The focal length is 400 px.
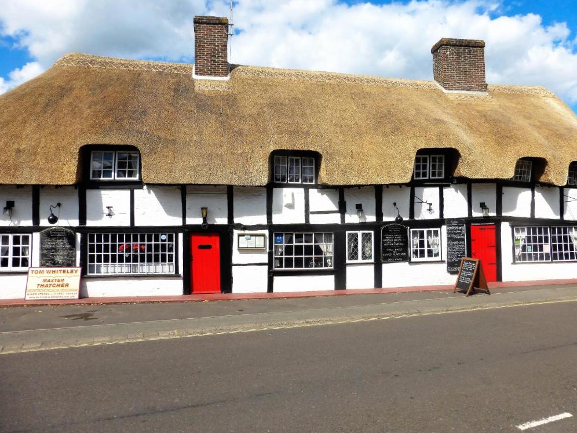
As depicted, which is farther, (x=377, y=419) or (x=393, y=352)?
(x=393, y=352)

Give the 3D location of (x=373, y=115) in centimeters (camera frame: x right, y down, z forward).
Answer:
(294, -347, 1389)

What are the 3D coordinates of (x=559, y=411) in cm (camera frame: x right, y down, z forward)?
(302, 217, 450)

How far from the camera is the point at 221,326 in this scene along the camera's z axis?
8.45 meters

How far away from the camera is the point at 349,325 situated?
8.64 m

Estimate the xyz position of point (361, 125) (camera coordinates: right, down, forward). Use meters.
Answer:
(2.42, -3.01, 13.37)

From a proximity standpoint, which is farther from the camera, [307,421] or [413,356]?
[413,356]

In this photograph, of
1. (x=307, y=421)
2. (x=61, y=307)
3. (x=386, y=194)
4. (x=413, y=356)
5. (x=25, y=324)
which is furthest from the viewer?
(x=386, y=194)

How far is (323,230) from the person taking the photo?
12.9 m

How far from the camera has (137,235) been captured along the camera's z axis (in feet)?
39.7

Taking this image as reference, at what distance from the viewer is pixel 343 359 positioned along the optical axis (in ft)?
20.8

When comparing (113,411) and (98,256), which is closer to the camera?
(113,411)

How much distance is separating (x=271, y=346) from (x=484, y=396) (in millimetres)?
3463

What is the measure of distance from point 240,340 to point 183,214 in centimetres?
566

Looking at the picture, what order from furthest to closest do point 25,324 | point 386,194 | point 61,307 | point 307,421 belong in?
point 386,194 → point 61,307 → point 25,324 → point 307,421

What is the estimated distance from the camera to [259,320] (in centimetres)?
896

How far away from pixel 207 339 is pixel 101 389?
2540 millimetres

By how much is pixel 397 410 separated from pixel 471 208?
35.6 ft

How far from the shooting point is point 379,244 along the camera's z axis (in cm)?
1321

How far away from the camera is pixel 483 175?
12.9m

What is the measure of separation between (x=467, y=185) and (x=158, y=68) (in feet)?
38.2

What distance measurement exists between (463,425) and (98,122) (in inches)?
448

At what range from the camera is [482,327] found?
8199mm
